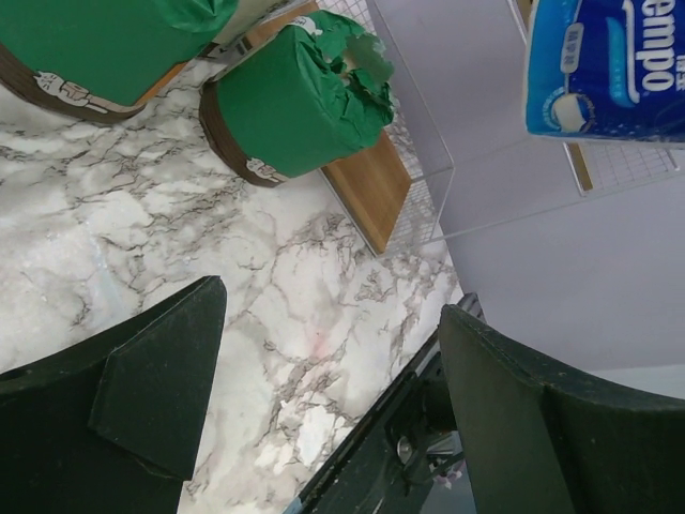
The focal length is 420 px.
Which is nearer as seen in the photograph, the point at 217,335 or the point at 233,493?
the point at 217,335

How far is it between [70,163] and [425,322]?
487mm

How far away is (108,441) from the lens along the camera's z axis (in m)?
0.075

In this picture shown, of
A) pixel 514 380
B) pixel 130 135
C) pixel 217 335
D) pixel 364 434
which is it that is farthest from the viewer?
pixel 364 434

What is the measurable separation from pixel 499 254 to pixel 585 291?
15.2 cm

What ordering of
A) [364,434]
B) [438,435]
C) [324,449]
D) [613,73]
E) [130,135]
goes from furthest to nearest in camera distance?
1. [438,435]
2. [364,434]
3. [324,449]
4. [130,135]
5. [613,73]

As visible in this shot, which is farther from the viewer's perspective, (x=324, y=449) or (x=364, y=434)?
(x=364, y=434)

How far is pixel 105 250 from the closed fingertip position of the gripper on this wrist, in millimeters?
192

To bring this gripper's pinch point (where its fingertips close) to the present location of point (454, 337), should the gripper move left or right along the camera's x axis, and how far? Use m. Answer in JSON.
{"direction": "right", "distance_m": 0.040}

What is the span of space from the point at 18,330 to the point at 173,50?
0.565 feet

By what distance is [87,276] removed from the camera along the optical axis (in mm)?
256

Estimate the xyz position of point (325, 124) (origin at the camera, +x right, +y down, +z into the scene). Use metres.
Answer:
(-0.015, -0.104, 0.318)

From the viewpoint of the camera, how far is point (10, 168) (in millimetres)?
236

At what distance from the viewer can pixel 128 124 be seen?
302 mm

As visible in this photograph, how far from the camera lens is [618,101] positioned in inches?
8.90

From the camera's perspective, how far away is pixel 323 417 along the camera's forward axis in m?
0.398

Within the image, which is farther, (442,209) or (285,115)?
(442,209)

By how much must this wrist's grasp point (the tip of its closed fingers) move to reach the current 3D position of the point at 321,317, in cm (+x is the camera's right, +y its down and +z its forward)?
(-1.8, 3.8, 28.0)

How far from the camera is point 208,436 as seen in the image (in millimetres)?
298

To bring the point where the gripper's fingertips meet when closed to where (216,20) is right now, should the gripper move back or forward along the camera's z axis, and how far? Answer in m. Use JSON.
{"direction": "forward", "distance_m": 0.078}

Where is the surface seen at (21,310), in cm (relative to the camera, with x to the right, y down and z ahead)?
(-17.6, 2.6, 22.5)

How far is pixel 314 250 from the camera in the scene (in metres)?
0.444

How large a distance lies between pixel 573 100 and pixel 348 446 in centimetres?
35.5

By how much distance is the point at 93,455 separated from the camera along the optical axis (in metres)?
0.071

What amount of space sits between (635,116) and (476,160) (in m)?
0.511

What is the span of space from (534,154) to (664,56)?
1.613 feet

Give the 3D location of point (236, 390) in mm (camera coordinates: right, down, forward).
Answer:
(-85, 100, 325)
